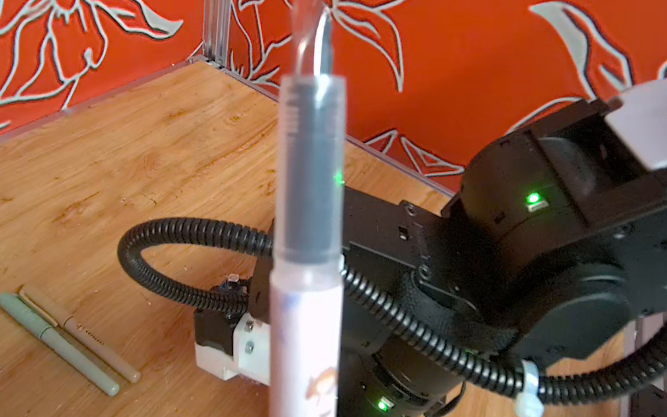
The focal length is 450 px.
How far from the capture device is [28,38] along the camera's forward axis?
517 millimetres

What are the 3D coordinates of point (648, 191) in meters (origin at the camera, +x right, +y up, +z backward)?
(0.109, 0.006, -0.168)

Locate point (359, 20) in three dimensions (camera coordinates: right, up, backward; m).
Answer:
(0.036, 0.268, -0.679)

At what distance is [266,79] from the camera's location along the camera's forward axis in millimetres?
817

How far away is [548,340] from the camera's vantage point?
7.31 inches

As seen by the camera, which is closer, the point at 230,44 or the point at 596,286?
the point at 596,286

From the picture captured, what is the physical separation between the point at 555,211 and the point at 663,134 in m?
0.047

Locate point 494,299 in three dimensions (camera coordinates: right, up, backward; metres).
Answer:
(0.068, -0.036, -0.200)

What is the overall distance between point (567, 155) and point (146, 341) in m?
0.347

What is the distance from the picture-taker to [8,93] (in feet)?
1.725

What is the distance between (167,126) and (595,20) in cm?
54.6

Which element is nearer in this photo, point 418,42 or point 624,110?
point 624,110

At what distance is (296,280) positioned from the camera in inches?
2.72

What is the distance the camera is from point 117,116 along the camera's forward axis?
0.595 meters

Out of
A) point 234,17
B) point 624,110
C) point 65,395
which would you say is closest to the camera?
point 624,110

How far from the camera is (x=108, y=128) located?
0.572 meters

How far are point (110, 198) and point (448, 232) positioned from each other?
1.341 ft

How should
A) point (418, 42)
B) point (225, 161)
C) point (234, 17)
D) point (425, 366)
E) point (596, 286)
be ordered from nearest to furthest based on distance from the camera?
point (596, 286), point (425, 366), point (225, 161), point (418, 42), point (234, 17)

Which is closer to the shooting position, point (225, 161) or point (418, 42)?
point (225, 161)

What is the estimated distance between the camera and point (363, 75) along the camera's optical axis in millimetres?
719

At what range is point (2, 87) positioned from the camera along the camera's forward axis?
0.514 meters

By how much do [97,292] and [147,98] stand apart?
338 millimetres

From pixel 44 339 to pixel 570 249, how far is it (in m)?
0.386
